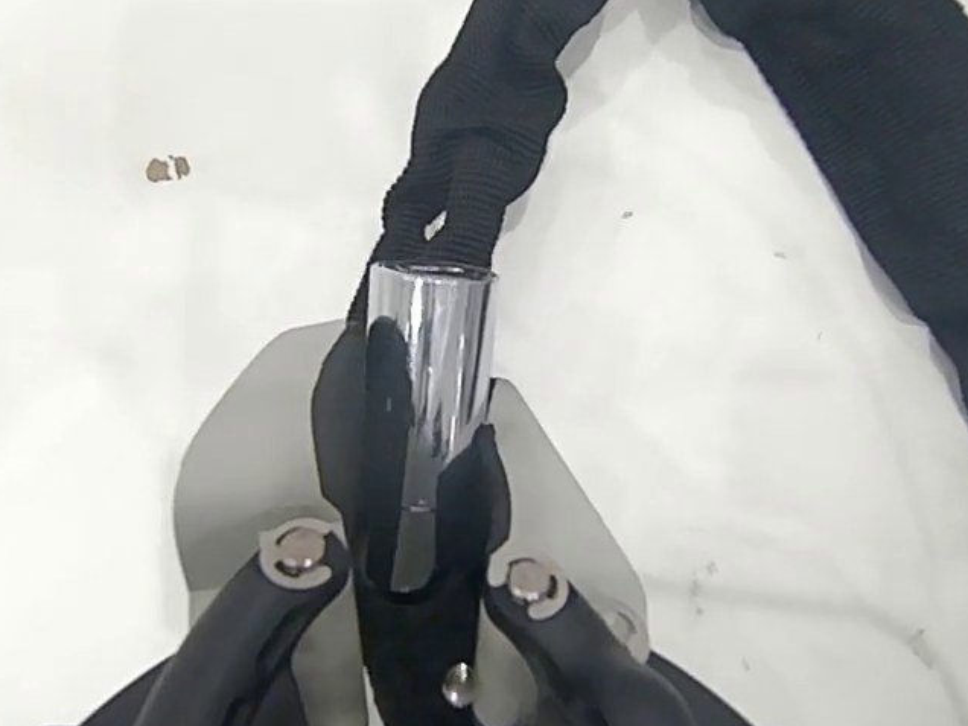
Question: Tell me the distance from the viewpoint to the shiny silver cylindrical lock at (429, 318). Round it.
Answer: Estimated at 10cm.

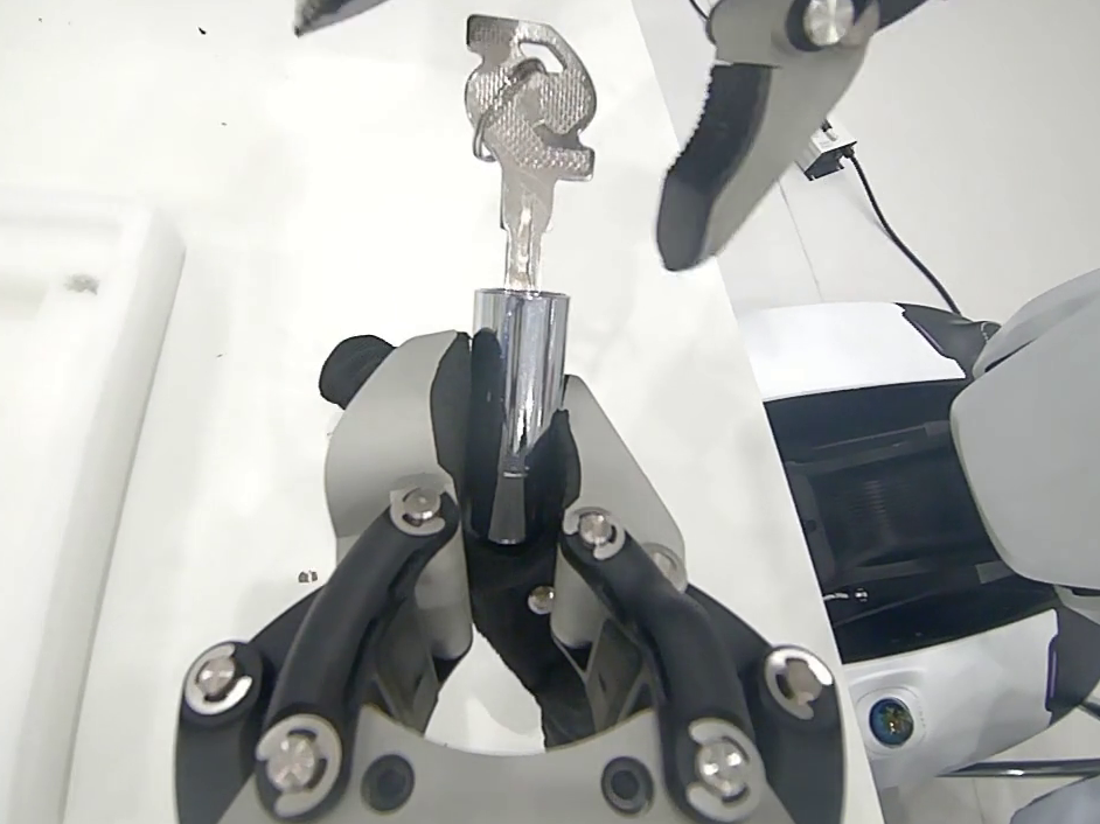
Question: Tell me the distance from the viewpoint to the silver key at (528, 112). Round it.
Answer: Estimated at 11cm.

